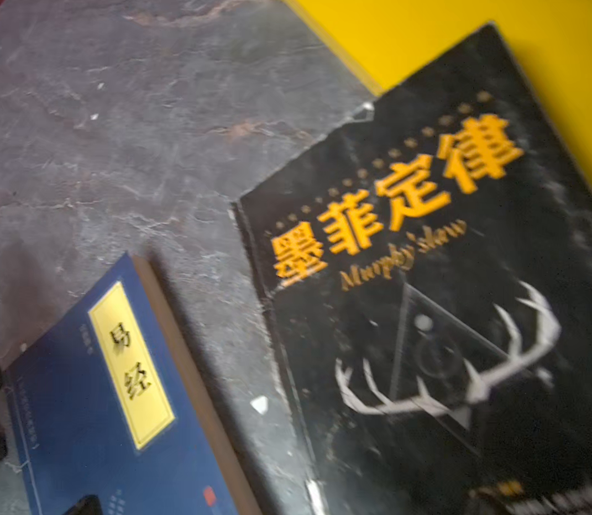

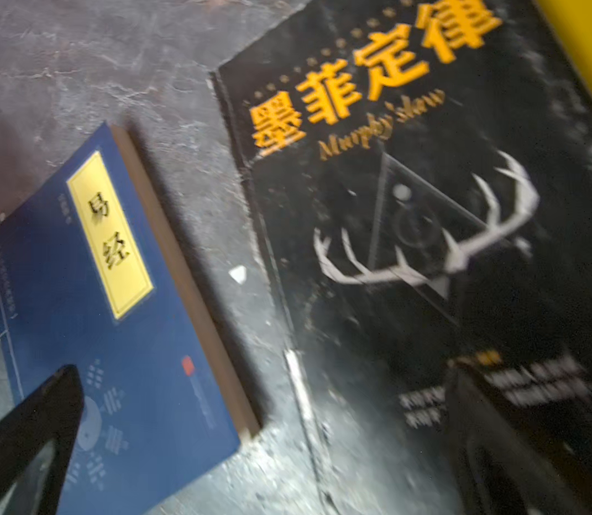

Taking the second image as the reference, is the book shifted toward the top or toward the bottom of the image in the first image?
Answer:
toward the bottom
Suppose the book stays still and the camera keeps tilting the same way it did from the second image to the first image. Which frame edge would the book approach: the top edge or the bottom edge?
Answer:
the bottom edge
